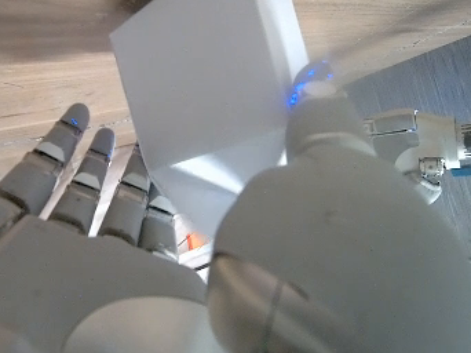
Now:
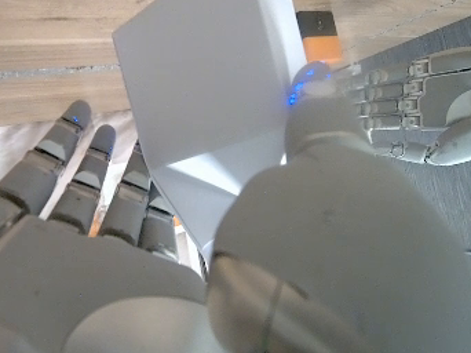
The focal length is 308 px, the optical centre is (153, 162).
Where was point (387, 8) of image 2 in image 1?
[348, 58]
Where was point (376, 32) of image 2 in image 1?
[345, 71]
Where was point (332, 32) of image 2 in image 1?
hidden
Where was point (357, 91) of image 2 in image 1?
hidden
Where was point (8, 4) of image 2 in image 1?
out of view
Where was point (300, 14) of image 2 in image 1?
hidden
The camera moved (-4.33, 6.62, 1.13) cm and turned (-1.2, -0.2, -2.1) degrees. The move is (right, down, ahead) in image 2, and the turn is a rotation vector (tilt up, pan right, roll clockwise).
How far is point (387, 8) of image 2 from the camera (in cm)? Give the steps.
Same point in image 1: (348, 58)
Lens distortion: small, but non-square pixels can throw off triangulation
Estimated depth ≈ 47.4 cm
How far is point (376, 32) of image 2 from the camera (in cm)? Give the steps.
Same point in image 1: (345, 71)
Lens distortion: small, but non-square pixels can throw off triangulation
Estimated depth ≈ 60.0 cm
